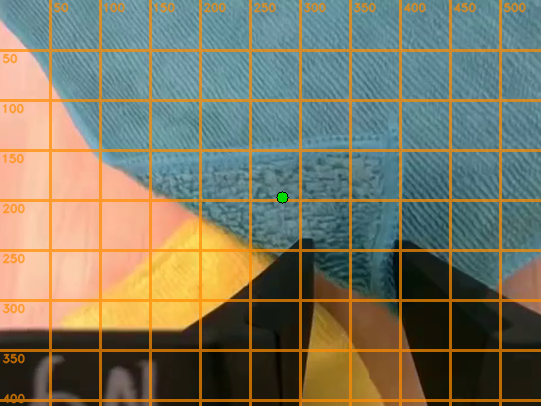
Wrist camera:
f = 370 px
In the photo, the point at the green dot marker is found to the left of the gripper.
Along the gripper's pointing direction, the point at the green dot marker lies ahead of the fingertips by 0.8 in.
